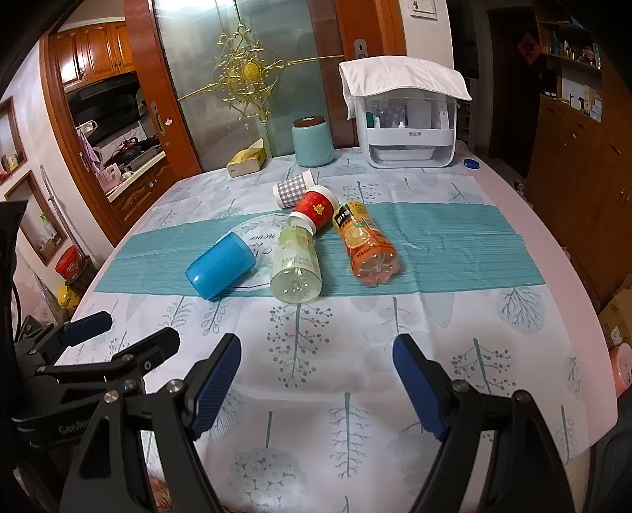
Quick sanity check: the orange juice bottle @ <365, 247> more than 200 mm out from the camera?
Yes.
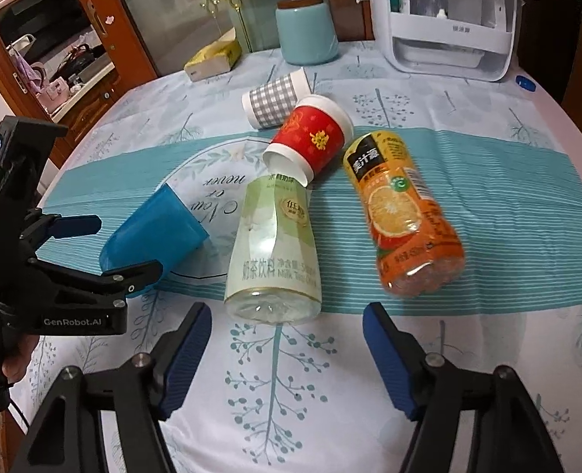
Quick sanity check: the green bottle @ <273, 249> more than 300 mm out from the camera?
No.
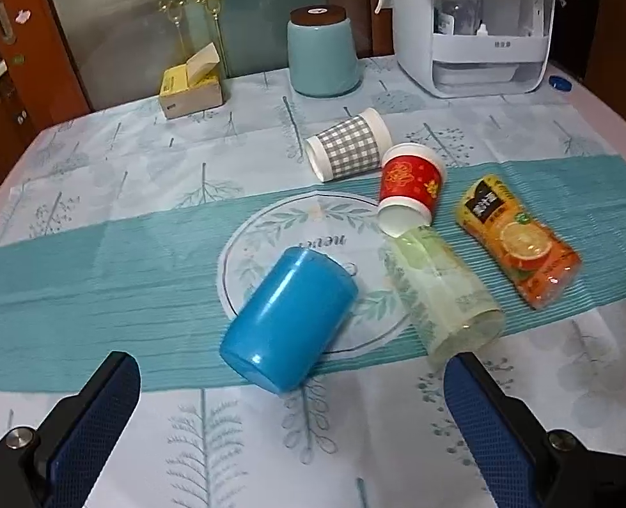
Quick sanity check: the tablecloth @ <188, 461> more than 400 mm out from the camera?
No.
